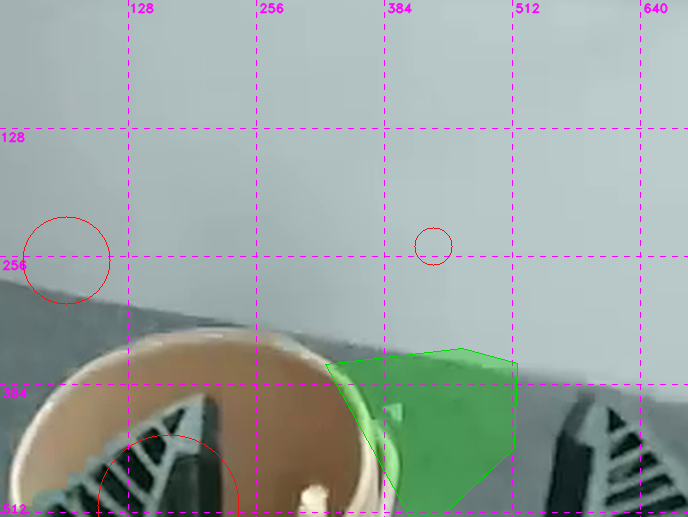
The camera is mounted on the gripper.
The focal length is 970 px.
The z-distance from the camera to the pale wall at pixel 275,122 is 0.487 metres.
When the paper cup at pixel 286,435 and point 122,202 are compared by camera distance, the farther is point 122,202.
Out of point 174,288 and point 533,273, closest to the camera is point 533,273.
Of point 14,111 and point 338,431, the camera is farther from point 14,111.
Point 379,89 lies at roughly 0.458 metres from the camera.
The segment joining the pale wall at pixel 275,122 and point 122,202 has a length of 0.115 metres.
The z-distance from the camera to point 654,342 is 0.477 metres.
